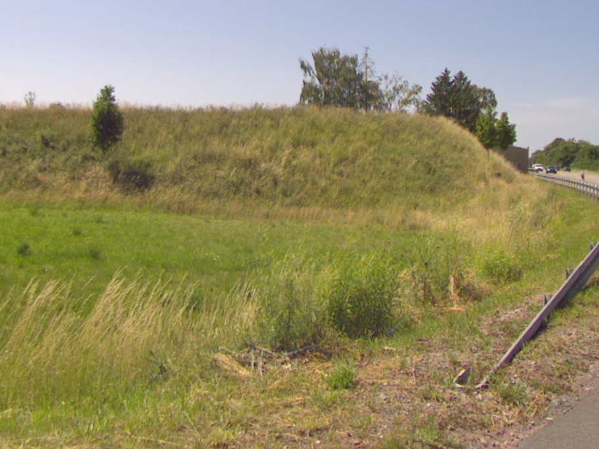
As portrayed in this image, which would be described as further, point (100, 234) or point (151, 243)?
point (100, 234)

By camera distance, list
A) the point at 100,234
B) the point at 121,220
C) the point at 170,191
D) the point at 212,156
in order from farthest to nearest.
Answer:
the point at 212,156
the point at 170,191
the point at 121,220
the point at 100,234

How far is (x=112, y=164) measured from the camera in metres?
39.7

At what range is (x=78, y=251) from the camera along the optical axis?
63.7ft

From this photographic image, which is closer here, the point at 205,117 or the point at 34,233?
the point at 34,233

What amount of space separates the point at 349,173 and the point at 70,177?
692 inches

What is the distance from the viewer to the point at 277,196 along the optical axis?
129 feet

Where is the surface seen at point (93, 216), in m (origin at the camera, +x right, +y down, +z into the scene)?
(-9.47, -0.30, 29.35)

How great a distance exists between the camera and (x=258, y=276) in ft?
59.1

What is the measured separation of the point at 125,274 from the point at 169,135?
27.1 m

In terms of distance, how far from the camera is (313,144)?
146 ft

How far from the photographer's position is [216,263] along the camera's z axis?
63.5 feet

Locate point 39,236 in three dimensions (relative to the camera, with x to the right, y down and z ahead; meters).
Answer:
(-9.54, 0.49, 23.25)

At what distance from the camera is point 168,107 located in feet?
151

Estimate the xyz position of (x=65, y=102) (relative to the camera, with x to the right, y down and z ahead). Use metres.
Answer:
(-16.71, -8.29, 44.74)

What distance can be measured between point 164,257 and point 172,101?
29.0m

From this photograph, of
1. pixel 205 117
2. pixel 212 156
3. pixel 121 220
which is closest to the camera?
pixel 121 220

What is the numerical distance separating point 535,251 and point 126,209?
2724 centimetres

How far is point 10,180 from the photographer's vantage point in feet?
123

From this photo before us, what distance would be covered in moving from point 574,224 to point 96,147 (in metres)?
29.9

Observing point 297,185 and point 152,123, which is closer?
point 297,185

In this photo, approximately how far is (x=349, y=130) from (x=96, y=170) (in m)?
18.2

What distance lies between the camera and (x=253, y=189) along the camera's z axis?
3942 centimetres
